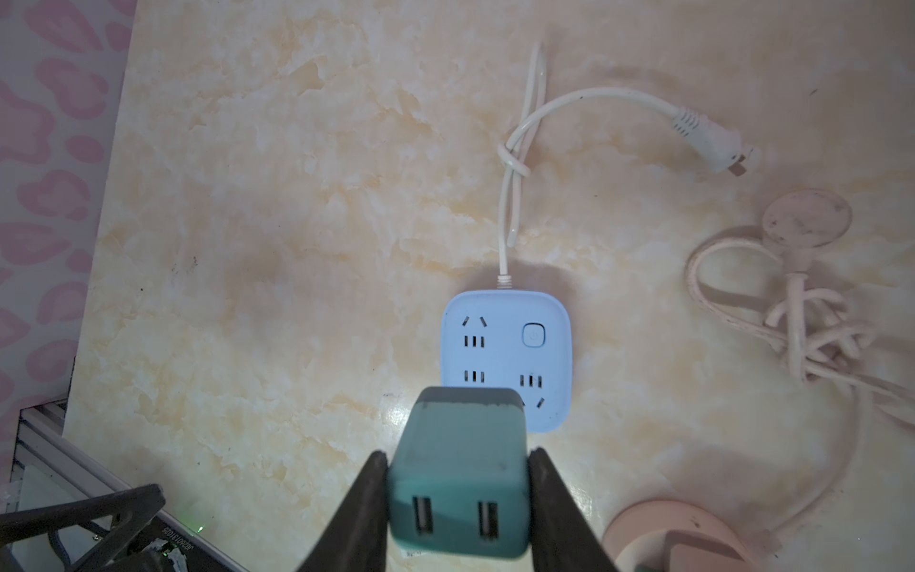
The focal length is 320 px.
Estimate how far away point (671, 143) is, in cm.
23.4
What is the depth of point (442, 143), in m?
0.280
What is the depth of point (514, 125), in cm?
26.3
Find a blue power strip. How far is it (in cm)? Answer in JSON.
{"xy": [505, 346], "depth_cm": 23.8}
